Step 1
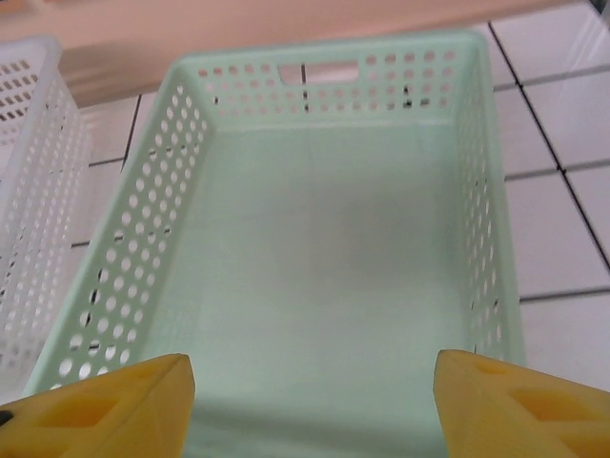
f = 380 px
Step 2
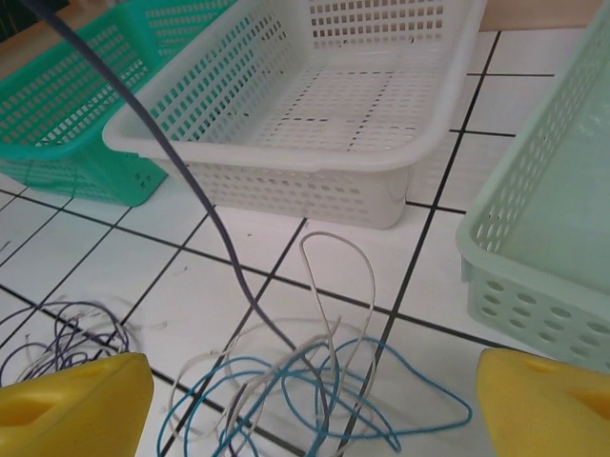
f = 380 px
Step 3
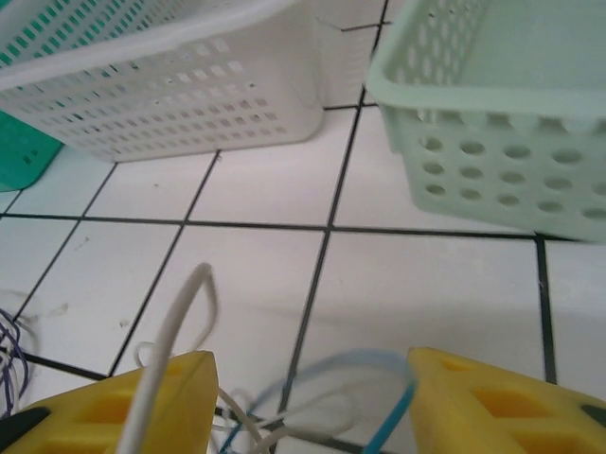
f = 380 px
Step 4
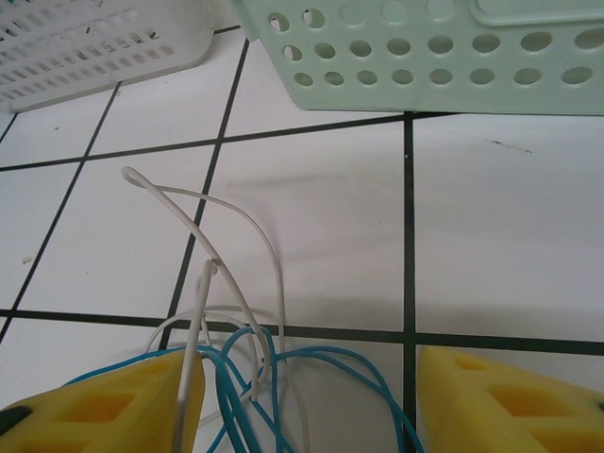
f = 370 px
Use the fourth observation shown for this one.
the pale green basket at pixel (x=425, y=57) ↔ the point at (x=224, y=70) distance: 13.9 cm
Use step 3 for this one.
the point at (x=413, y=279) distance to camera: 17.3 cm
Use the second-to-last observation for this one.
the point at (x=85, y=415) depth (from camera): 6.5 cm
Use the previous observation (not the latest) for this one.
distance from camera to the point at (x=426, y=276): 17.2 cm
